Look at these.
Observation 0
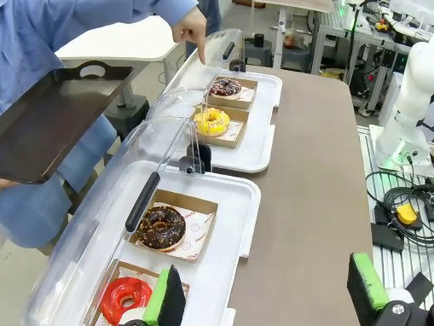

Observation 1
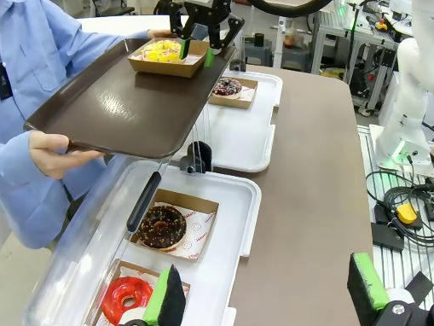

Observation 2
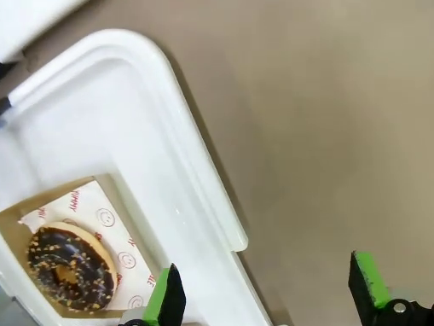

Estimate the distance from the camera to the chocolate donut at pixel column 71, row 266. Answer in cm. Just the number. 23.9
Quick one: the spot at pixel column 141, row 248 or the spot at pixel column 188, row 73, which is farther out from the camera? spot at pixel column 141, row 248
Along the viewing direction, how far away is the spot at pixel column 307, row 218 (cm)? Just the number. 23.2
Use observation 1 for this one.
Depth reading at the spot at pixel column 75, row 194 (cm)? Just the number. 68.2
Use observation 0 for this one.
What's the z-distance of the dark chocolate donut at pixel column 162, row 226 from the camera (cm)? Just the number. 55.3
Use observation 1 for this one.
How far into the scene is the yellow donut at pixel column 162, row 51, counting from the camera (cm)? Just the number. 60.0
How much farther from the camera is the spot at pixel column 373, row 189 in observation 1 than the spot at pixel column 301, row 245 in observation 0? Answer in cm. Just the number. 29.5
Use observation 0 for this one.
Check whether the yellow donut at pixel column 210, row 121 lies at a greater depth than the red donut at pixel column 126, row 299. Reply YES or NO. YES.
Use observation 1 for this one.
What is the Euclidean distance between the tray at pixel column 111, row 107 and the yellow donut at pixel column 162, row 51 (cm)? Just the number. 17.0
